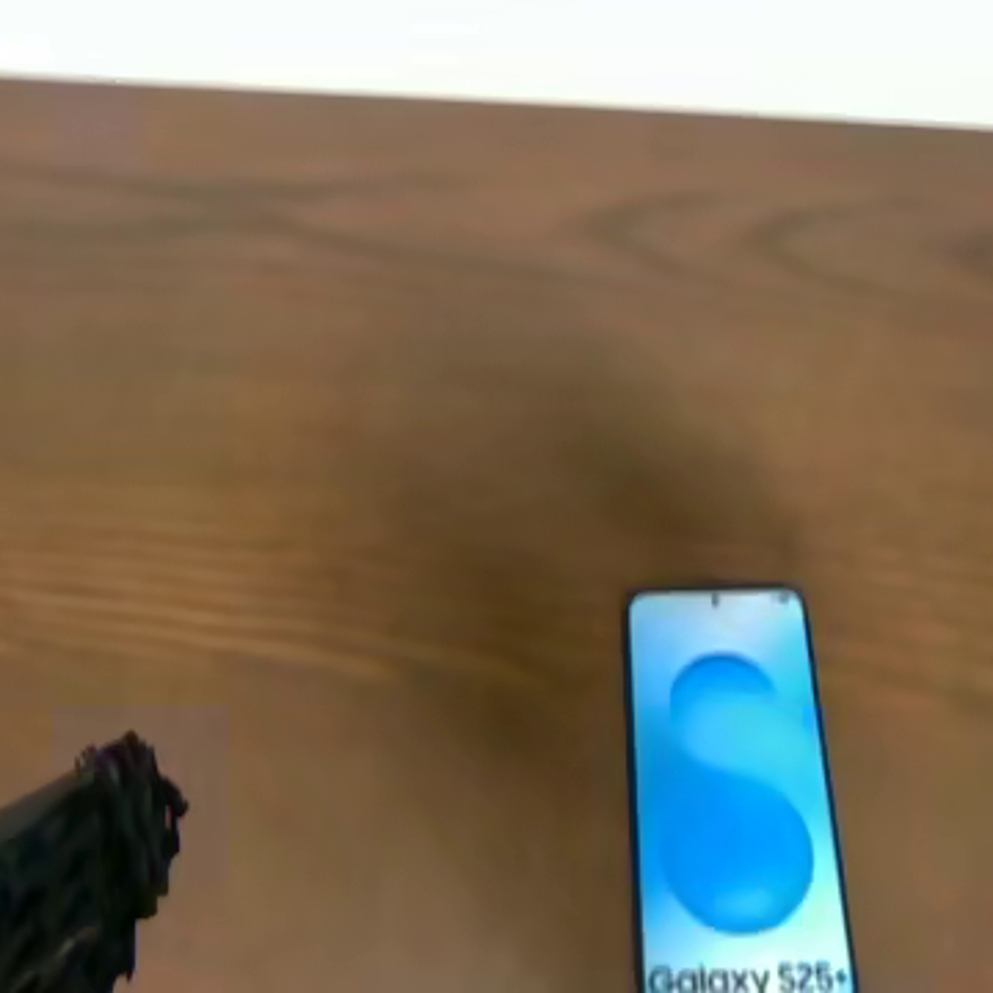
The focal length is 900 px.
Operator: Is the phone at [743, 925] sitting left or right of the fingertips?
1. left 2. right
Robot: 2. right
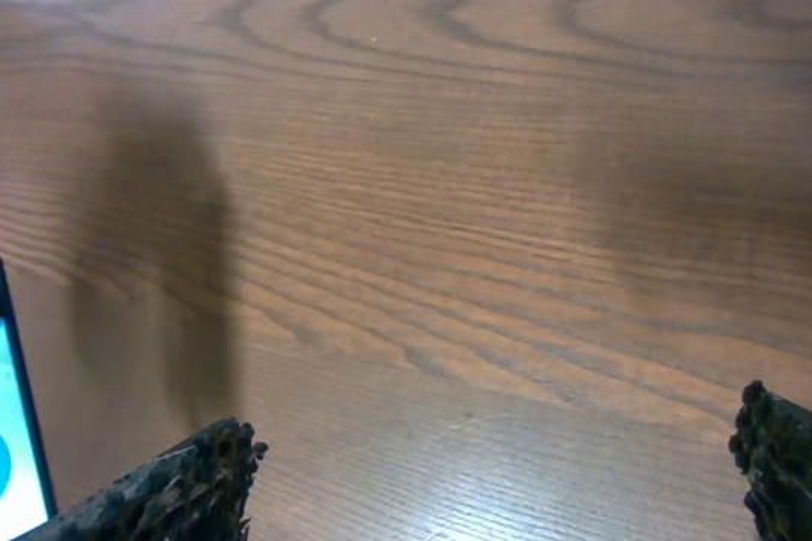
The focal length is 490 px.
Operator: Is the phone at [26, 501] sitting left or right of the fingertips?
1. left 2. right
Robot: 1. left
